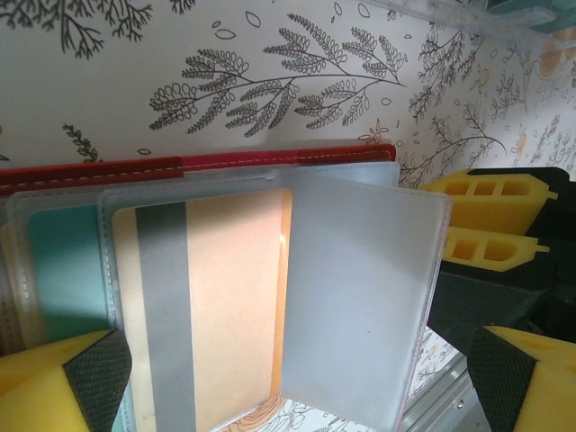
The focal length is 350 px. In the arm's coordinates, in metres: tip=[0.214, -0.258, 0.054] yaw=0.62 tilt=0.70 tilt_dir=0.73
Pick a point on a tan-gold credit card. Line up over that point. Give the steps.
Tan-gold credit card: at (229, 297)
Spot straight below the gripper: (242, 299)
Error right in the image: about -0.005 m
Error up in the image: about 0.002 m
Image right, in the arm's axes = (cos(yaw), sin(yaw)) = (cos(0.62), sin(0.62)) = (0.814, 0.581)
Image up, in the arm's axes = (-sin(yaw), cos(yaw)) = (-0.581, 0.814)
Move = error right * image right + error up * image up = -0.005 * (0.814, 0.581) + 0.002 * (-0.581, 0.814) = (-0.005, -0.001) m
Target = tip + move = (0.214, -0.258) + (-0.005, -0.001) = (0.209, -0.259) m
Length of the move = sqrt((-0.005)^2 + (-0.001)^2) = 0.005 m
Lined up to begin with (within 0.02 m)? 0.005 < 0.02, so yes
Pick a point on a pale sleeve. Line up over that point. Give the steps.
Pale sleeve: at (360, 297)
Spot straight below the gripper: (242, 299)
Error right in the image: about 0.030 m
Error up in the image: about -0.002 m
Image right, in the arm's axes = (cos(yaw), sin(yaw)) = (cos(0.62), sin(0.62)) = (0.814, 0.581)
Image up, in the arm's axes = (-sin(yaw), cos(yaw)) = (-0.581, 0.814)
Move = error right * image right + error up * image up = 0.030 * (0.814, 0.581) + (-0.002) * (-0.581, 0.814) = (0.026, 0.016) m
Target = tip + move = (0.214, -0.258) + (0.026, 0.016) = (0.240, -0.242) m
Length of the move = sqrt(0.026^2 + 0.016^2) = 0.031 m
Lined up to begin with (within 0.02 m)? 0.031 >= 0.02, so no
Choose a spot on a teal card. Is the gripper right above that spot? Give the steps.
Teal card: at (61, 270)
Spot straight below the gripper: (242, 299)
Error right in the image: about -0.044 m
Error up in the image: about 0.026 m
Image right, in the arm's axes = (cos(yaw), sin(yaw)) = (cos(0.62), sin(0.62)) = (0.814, 0.581)
Image up, in the arm's axes = (-sin(yaw), cos(yaw)) = (-0.581, 0.814)
Move = error right * image right + error up * image up = -0.044 * (0.814, 0.581) + 0.026 * (-0.581, 0.814) = (-0.051, -0.004) m
Target = tip + move = (0.214, -0.258) + (-0.051, -0.004) = (0.163, -0.262) m
Length of the move = sqrt((-0.051)^2 + (-0.004)^2) = 0.051 m
Lined up (within 0.02 m)? 0.051 >= 0.02, so no
